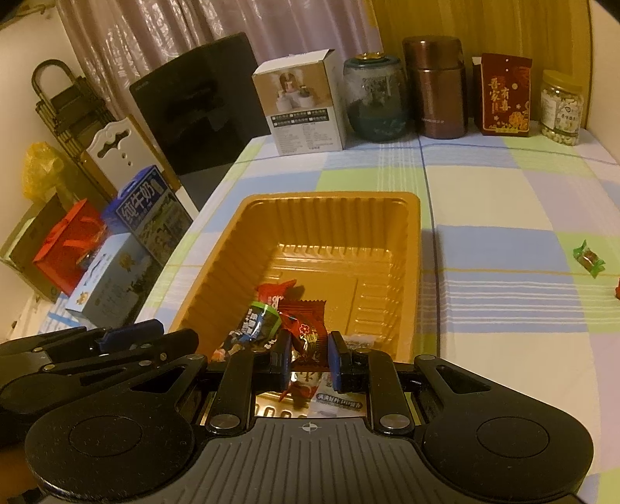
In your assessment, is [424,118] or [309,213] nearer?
[309,213]

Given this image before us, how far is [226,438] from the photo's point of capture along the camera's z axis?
5.0 centimetres

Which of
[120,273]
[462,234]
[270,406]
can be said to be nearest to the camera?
[270,406]

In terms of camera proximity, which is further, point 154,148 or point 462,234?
point 154,148

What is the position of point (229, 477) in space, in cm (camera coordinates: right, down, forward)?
(-1.4, 3.7, 4.0)

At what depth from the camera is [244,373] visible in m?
0.077

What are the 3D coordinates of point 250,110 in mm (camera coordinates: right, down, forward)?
(-178, -470, 761)

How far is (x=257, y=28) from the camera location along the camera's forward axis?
1.047 metres

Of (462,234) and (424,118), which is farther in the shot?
(424,118)

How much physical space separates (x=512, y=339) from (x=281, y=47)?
1.505 metres

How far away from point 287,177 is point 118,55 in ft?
5.779

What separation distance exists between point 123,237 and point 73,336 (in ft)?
2.207

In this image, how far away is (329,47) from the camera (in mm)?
1078

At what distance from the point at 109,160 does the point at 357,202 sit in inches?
49.17

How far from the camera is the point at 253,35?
1.087m

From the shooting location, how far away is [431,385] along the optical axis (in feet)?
0.229

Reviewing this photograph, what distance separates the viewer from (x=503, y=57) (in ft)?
1.010

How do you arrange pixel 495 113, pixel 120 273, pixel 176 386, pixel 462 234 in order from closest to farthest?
pixel 176 386, pixel 462 234, pixel 495 113, pixel 120 273

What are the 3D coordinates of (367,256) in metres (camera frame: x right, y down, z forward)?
(0.068, -0.013, 0.335)

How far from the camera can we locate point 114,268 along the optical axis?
2.119ft

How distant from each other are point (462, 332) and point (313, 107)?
0.426 meters

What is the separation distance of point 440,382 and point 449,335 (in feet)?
0.660

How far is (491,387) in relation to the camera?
6.3cm
